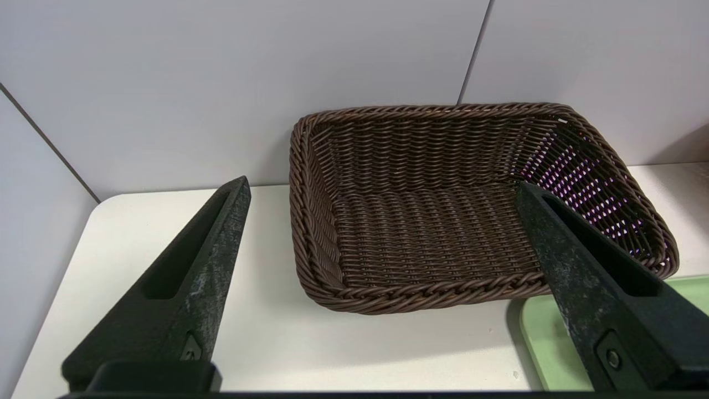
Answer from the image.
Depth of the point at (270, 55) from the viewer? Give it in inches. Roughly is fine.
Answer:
Approximately 12 inches.
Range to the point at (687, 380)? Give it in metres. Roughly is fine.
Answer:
Approximately 0.06 metres.
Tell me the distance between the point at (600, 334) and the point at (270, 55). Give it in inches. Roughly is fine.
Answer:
Approximately 12 inches.
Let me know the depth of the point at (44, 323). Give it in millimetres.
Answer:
Approximately 317 millimetres.
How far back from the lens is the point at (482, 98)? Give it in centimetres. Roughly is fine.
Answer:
Approximately 36 centimetres.
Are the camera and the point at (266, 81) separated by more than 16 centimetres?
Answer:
Yes.
